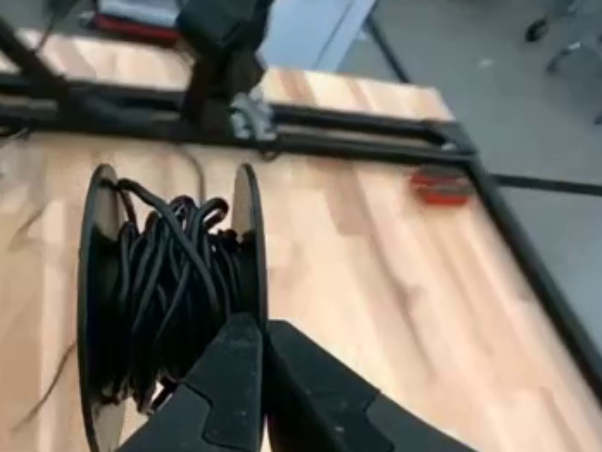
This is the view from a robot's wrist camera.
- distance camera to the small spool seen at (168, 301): 0.115 meters.
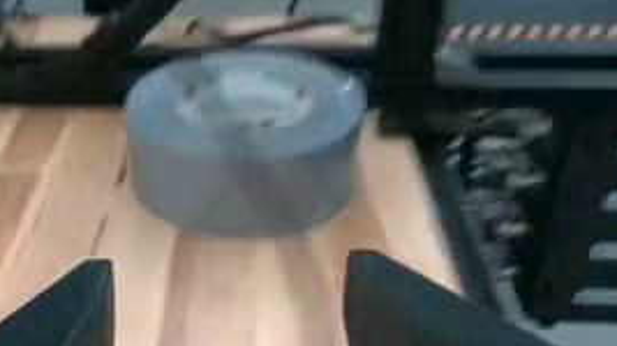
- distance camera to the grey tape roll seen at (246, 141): 0.405 meters.
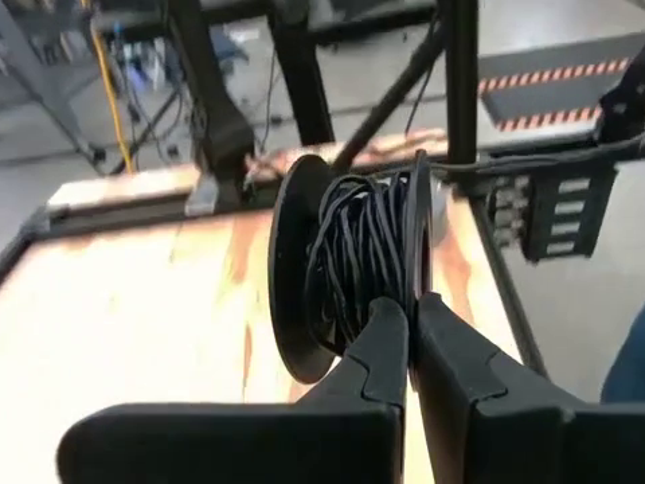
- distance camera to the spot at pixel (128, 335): 0.587 meters.
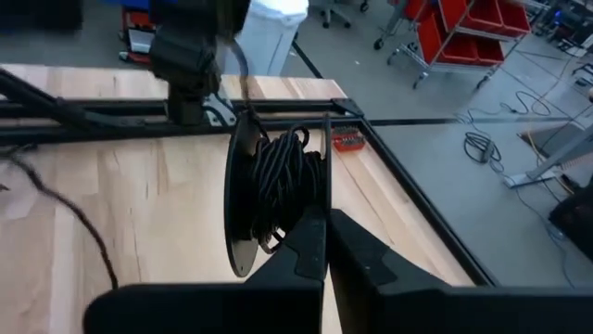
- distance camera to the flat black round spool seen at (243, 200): 0.121 meters.
